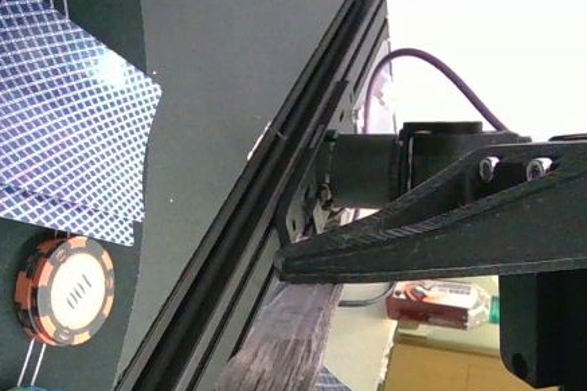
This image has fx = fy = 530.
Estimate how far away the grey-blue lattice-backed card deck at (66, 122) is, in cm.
19.4
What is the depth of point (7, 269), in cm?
17.5
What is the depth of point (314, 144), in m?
0.423
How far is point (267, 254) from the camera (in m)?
0.373
